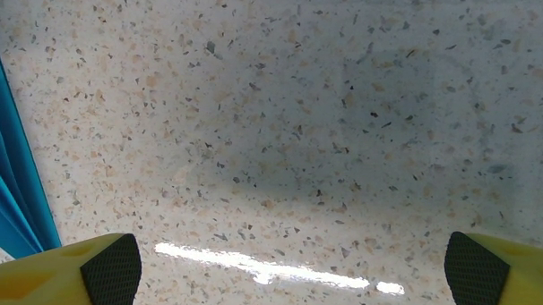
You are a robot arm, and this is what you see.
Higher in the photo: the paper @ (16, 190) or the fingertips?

the paper @ (16, 190)

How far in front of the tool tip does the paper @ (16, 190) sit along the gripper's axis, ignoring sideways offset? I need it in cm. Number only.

5.0

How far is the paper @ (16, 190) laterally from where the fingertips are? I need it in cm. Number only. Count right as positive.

-11.7

